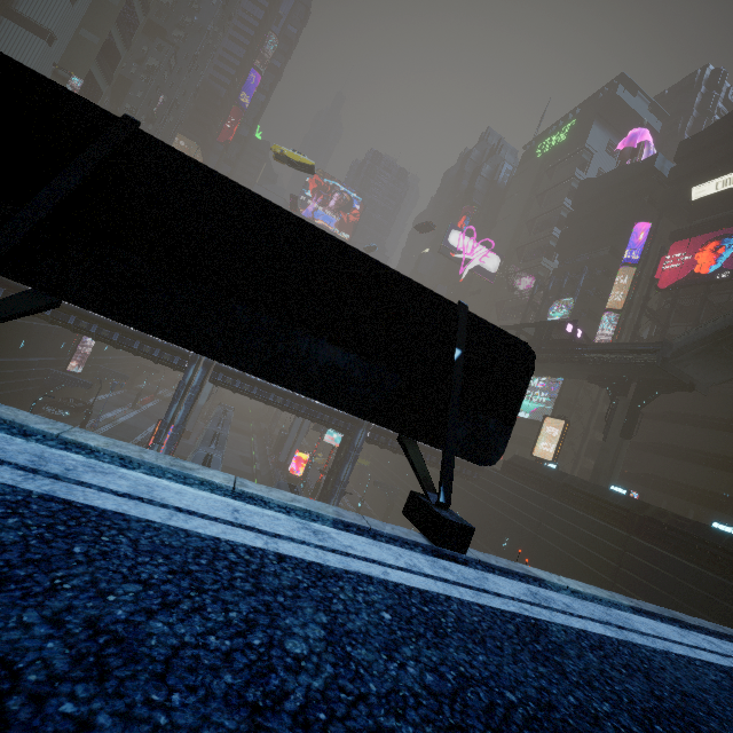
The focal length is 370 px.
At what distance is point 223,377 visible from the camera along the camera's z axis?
27125 mm

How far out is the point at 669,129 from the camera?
7994cm

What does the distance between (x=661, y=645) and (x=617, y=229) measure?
55.8 meters

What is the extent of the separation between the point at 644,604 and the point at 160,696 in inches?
230

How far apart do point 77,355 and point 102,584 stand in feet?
159

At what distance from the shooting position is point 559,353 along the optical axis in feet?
108

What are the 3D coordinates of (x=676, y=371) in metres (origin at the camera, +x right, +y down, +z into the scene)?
(20.96, 0.35, 24.80)

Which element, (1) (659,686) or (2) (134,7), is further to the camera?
(2) (134,7)

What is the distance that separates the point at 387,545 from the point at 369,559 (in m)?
0.56

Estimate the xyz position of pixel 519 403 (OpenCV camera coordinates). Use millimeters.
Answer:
(2407, 586, 5770)

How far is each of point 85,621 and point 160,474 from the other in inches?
62.0

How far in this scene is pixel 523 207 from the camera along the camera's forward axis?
77.0m

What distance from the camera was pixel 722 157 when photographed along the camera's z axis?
3734 centimetres

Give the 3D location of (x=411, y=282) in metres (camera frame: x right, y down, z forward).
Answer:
(0.63, -1.18, 5.13)

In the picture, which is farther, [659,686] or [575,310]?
[575,310]

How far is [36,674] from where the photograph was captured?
1001mm

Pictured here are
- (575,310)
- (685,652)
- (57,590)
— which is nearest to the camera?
(57,590)

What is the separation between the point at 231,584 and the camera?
1.72m

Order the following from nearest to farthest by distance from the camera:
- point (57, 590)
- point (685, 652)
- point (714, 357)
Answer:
1. point (57, 590)
2. point (685, 652)
3. point (714, 357)

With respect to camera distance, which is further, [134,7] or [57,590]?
[134,7]

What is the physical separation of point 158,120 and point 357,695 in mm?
86511

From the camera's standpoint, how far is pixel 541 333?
35688 millimetres

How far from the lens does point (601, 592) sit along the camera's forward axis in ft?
14.3
